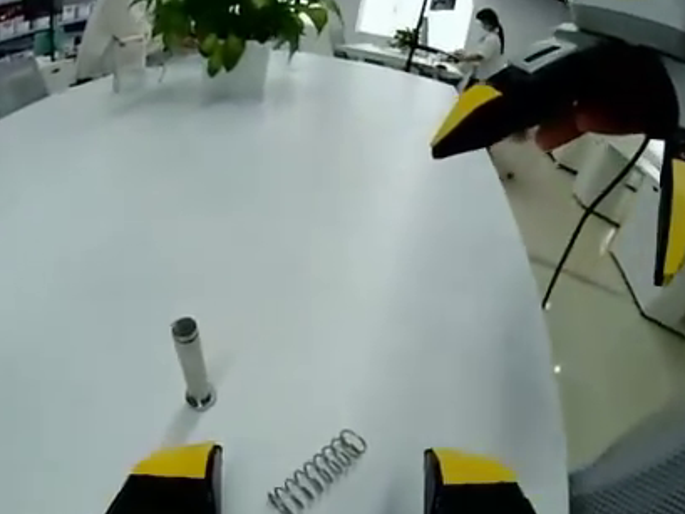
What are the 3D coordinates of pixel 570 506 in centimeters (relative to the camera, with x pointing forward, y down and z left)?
(14.0, 14.6, -14.1)

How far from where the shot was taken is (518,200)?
2613mm

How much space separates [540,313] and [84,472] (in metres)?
0.34

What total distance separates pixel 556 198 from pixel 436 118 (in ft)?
9.23

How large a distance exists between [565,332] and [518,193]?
1586 millimetres

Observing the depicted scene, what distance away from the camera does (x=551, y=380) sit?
0.21 m

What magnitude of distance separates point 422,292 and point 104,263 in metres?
0.25

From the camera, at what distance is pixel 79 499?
10.1 centimetres

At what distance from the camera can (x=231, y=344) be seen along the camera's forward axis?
0.20 metres

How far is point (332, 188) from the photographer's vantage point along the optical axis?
1.240 feet

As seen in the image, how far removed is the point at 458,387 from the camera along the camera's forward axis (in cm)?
20.0

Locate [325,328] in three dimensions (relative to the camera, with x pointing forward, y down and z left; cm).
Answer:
(22.1, 4.6, 1.1)

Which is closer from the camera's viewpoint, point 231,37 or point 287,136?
point 287,136

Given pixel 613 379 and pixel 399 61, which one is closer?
pixel 613 379

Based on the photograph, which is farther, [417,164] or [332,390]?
[417,164]

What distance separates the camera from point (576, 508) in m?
0.14

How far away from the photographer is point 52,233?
246 millimetres

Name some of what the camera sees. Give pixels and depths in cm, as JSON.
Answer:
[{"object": "spring", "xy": [317, 472], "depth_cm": 14.4}]
